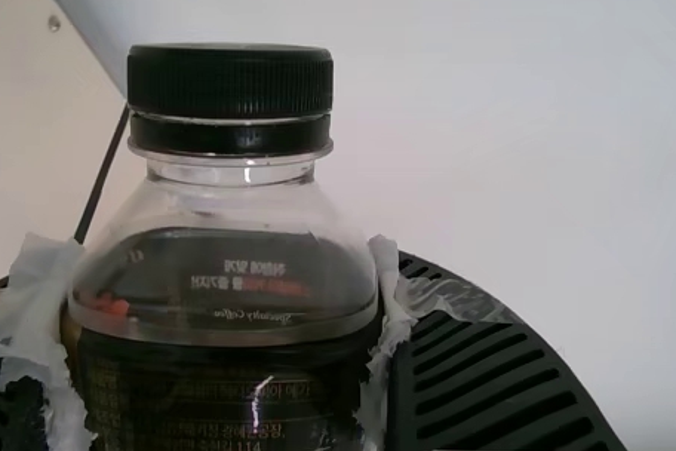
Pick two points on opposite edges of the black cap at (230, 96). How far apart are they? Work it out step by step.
True size ≈ 1.7 cm
Edges: (230, 45), (230, 155)
Size in the image = 155 - 45 = 110 px
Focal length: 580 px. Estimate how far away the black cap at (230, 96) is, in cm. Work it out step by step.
Distance = focal length · true size / size in the image = 580 · 1.7 / 110 = 9.0 cm
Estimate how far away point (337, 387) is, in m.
0.09
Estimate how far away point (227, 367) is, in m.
0.09
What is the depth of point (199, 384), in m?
0.09
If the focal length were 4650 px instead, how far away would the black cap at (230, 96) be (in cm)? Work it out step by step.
Distance = focal length · true size / size in the image = 4650 · 1.7 / 110 = 71.9 cm
